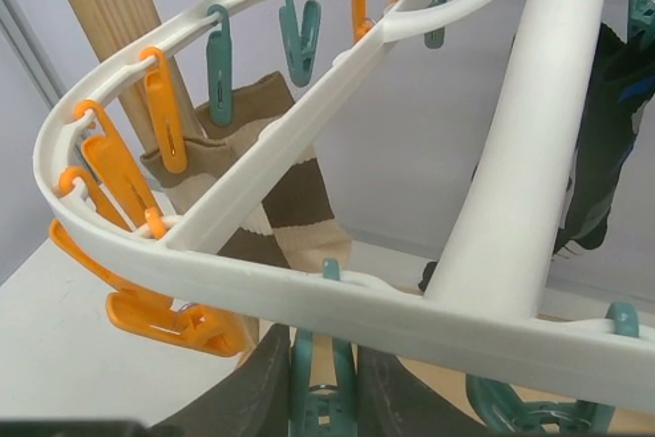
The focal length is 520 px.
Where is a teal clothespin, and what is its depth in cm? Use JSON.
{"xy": [217, 113], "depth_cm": 30.3}
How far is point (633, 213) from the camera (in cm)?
58.0
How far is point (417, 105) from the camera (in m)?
0.577
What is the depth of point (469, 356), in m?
0.110
